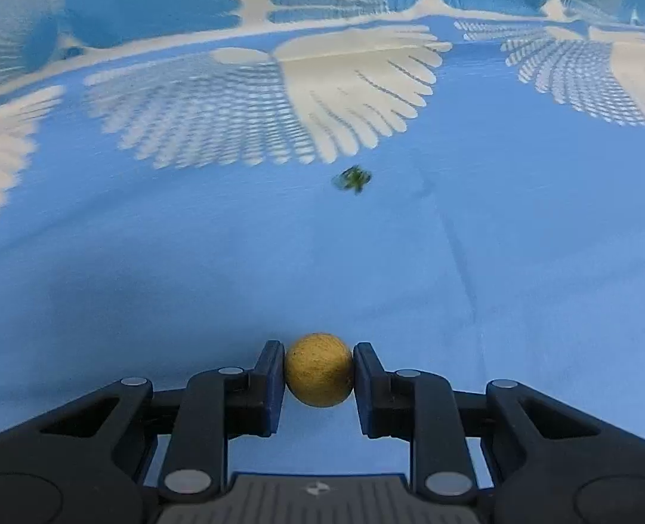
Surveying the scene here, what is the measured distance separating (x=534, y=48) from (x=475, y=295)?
244 millimetres

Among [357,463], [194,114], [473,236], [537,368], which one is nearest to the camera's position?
[357,463]

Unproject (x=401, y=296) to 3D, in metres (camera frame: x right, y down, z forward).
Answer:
(0.041, 0.018, 0.228)

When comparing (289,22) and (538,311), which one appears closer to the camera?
(538,311)

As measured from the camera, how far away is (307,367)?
0.437ft

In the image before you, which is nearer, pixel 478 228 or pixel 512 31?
pixel 478 228

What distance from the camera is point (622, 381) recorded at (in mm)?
211

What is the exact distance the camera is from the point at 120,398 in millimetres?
88

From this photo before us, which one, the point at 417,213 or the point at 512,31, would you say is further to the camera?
the point at 512,31

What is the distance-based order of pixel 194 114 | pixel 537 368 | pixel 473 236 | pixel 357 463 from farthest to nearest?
pixel 194 114
pixel 473 236
pixel 537 368
pixel 357 463

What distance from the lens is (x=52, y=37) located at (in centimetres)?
25.1

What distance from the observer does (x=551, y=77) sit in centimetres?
30.8

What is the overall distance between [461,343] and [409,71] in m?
0.20

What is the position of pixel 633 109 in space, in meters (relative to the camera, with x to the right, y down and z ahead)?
(0.275, -0.132, 0.304)

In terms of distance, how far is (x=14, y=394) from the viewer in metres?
0.19

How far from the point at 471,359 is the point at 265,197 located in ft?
0.47

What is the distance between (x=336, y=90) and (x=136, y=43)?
0.513 ft

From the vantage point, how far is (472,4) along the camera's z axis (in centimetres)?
33.0

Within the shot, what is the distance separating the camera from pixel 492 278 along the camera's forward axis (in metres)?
0.23

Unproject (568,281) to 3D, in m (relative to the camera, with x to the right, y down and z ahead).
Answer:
(0.147, 0.013, 0.236)

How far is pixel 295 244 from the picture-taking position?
0.24 metres

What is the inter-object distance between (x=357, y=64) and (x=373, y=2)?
7.2 centimetres

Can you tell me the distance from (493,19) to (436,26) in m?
0.06
